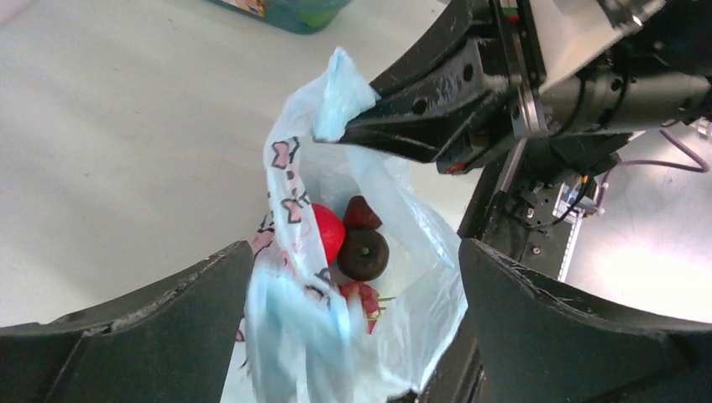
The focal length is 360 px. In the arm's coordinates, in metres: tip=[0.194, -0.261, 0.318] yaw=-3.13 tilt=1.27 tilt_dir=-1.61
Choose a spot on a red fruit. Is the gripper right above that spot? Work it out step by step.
Red fruit: pixel (332, 231)
Going straight down, the gripper lands at: (320, 317)
Error right in the image ≈ 0.008 m
Error up in the image ≈ 0.089 m
Image right, in the arm's axes = (cos(yaw), sin(yaw)) = (cos(-3.13), sin(-3.13)) = (-1.000, -0.012)
Image up, in the arm's axes = (-sin(yaw), cos(yaw)) = (0.012, -1.000)
Move = error right × image right + error up × image up = 0.008 × (-1.000, -0.012) + 0.089 × (0.012, -1.000) = (-0.007, -0.089) m
New position = tip + move = (0.194, -0.261) + (-0.007, -0.089) = (0.187, -0.350) m
Distance to move = √((-0.007)² + (-0.089)²) = 0.089 m
Lined up (within 0.02 m)? 0.089 ≥ 0.02, so no
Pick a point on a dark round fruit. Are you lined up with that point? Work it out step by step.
Dark round fruit: pixel (364, 252)
Going straight down, the gripper lands at: (320, 317)
Error right in the image ≈ 0.048 m
Error up in the image ≈ 0.069 m
Image right, in the arm's axes = (cos(yaw), sin(yaw)) = (cos(-3.13), sin(-3.13)) = (-1.000, -0.012)
Image up, in the arm's axes = (-sin(yaw), cos(yaw)) = (0.012, -1.000)
Move = error right × image right + error up × image up = 0.048 × (-1.000, -0.012) + 0.069 × (0.012, -1.000) = (-0.047, -0.070) m
New position = tip + move = (0.194, -0.261) + (-0.047, -0.070) = (0.147, -0.331) m
Distance to move = √((-0.047)² + (-0.070)²) = 0.084 m
Lined up (within 0.02 m)? 0.084 ≥ 0.02, so no
